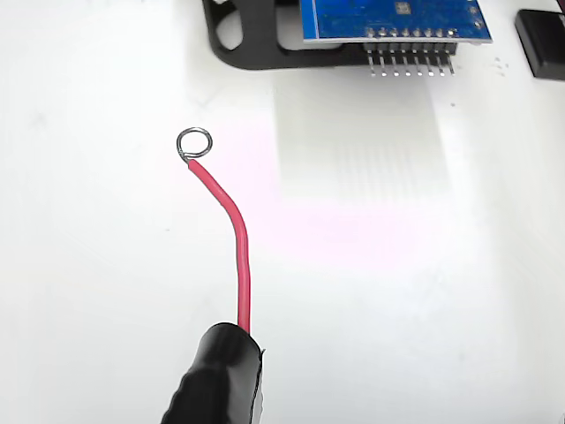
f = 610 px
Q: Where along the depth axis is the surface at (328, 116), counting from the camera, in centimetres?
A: 33.6cm
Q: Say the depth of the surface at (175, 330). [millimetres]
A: 282mm
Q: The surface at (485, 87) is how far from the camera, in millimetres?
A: 343mm
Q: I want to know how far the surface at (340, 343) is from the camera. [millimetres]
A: 277mm
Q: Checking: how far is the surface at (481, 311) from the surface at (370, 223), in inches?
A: 2.8in
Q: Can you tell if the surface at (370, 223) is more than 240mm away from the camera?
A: yep
